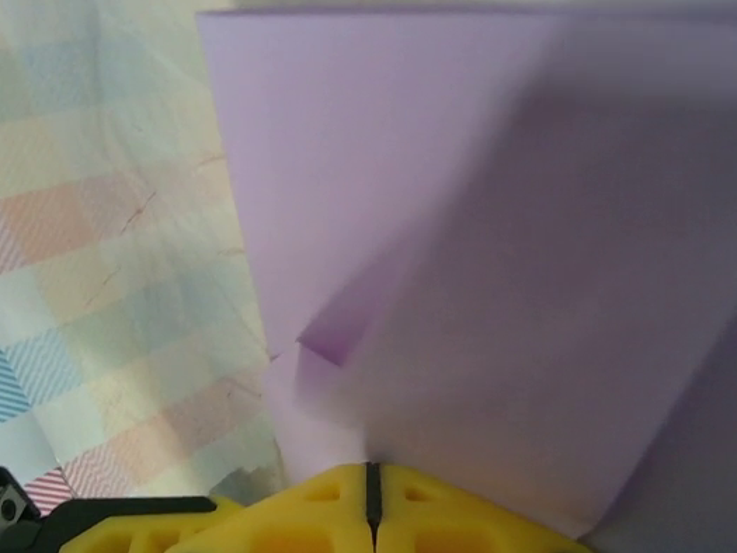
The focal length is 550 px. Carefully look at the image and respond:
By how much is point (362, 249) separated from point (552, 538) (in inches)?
1.67

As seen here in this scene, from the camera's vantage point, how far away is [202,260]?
115 millimetres

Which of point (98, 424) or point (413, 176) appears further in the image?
point (98, 424)

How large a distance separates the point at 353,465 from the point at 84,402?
0.28 metres

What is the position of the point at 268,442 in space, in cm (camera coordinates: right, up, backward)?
(-2.3, -3.9, -12.7)

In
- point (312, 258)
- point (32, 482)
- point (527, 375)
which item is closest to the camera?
point (527, 375)

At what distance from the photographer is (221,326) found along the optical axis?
0.12 m

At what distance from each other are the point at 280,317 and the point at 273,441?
0.04m

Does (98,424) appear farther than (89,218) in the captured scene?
Yes

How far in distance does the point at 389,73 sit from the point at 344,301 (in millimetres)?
34

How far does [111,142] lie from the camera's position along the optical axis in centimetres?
12.8

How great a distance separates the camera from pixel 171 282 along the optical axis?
0.13 metres

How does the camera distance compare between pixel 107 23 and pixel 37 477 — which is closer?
pixel 107 23

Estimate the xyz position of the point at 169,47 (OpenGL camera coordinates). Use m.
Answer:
(-0.033, 0.038, -0.092)

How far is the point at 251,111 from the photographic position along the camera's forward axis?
7.5 centimetres

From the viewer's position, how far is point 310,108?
67mm

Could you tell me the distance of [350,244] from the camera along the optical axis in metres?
0.07

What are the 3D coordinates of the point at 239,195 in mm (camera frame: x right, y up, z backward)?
(-20, 13, -87)

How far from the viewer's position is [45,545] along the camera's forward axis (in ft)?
0.41

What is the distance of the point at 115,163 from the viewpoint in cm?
13.1

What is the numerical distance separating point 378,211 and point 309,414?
51 millimetres

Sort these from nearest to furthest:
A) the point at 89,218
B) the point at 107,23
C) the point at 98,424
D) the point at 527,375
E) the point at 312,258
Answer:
the point at 527,375 → the point at 312,258 → the point at 107,23 → the point at 89,218 → the point at 98,424

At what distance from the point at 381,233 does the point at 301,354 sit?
3.6cm
